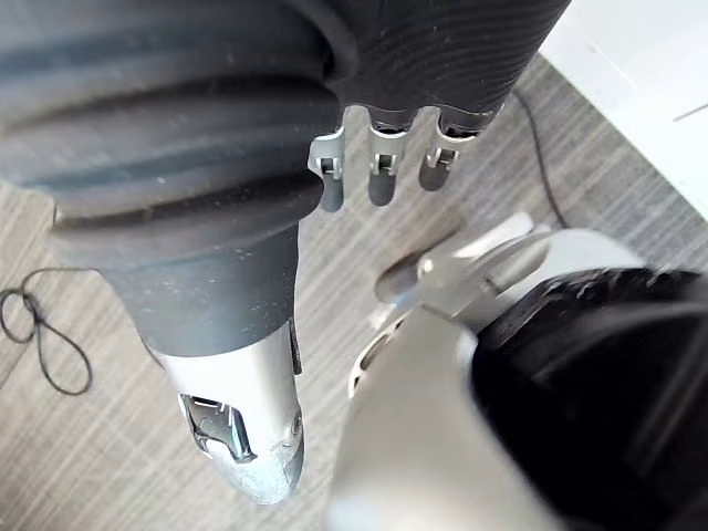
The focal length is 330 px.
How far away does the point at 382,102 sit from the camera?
8.4cm

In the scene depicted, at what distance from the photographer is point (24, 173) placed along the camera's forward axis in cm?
3.5

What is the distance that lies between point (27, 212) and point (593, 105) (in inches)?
43.11

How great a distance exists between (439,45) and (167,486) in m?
0.98

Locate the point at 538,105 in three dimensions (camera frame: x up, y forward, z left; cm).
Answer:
(26.5, 51.3, -29.7)

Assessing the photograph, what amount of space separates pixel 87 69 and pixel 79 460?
109.0 centimetres

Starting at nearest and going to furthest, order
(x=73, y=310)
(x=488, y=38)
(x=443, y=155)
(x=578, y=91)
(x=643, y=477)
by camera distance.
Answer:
(x=488, y=38) < (x=643, y=477) < (x=443, y=155) < (x=578, y=91) < (x=73, y=310)

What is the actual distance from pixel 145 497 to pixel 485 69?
1.04 meters

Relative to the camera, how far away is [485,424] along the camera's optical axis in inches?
3.94

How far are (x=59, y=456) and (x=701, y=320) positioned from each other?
3.783 ft

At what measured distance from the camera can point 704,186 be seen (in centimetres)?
48.8

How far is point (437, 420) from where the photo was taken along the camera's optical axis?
0.337 feet

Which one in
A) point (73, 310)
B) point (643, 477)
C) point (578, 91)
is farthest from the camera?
point (73, 310)

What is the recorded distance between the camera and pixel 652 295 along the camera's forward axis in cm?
8.8

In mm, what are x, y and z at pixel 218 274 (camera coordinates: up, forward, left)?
(0, 47, 17)

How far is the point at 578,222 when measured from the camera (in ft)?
1.75

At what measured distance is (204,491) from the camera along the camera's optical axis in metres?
0.76

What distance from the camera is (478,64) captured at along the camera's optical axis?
0.07 metres

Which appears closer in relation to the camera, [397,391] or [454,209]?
[397,391]

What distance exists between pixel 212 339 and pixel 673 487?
0.423 feet

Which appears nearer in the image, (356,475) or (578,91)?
(356,475)

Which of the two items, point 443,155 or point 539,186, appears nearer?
point 443,155

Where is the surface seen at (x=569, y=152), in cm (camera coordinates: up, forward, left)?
(19.6, 51.9, -34.9)
